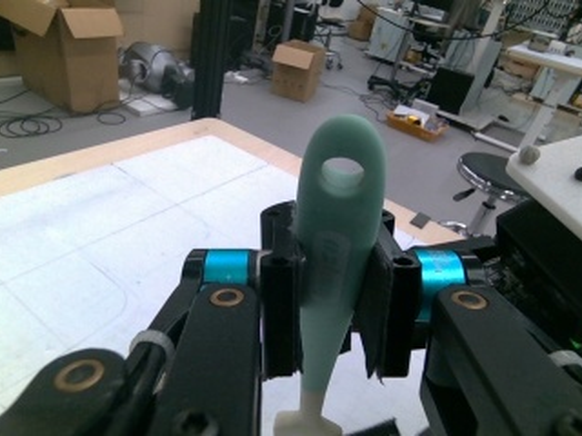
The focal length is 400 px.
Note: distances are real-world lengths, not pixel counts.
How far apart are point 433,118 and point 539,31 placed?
41.35 inches

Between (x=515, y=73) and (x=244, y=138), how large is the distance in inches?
175.06

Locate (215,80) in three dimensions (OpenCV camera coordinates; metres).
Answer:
(-0.272, -0.494, 1.415)

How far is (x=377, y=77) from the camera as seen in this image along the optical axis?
3.643 metres

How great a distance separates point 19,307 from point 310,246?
0.339 m

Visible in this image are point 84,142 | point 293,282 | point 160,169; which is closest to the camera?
point 293,282

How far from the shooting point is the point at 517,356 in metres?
0.058

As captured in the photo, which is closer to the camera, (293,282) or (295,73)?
(293,282)

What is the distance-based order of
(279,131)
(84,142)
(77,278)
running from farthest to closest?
1. (279,131)
2. (84,142)
3. (77,278)

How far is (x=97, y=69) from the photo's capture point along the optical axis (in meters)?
2.027

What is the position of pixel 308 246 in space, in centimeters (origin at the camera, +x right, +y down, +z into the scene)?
(0.4, 0.7, 9.2)

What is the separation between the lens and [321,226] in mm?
89

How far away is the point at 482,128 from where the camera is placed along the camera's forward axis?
124.99 inches

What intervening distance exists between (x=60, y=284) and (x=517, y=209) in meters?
0.370

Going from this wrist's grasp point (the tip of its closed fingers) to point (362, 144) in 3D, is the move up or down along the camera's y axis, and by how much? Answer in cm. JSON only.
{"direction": "up", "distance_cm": 2.3}

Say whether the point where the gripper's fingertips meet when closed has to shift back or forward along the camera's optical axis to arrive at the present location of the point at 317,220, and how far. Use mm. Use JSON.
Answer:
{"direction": "back", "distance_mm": 25}

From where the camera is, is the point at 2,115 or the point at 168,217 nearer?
the point at 168,217

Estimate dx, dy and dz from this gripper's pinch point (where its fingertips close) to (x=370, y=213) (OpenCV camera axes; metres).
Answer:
(0.009, -0.008, -0.027)

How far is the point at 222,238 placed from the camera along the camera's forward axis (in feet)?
1.504

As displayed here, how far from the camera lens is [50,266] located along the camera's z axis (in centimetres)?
37.2

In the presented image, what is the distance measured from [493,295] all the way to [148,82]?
8.465 feet

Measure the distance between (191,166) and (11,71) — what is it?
2356mm

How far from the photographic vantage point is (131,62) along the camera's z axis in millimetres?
2299

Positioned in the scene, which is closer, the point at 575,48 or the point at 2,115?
the point at 2,115

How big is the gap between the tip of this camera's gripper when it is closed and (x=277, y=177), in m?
0.501

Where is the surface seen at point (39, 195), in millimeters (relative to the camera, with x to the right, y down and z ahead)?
(-296, -27, 456)

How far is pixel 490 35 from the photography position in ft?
9.626
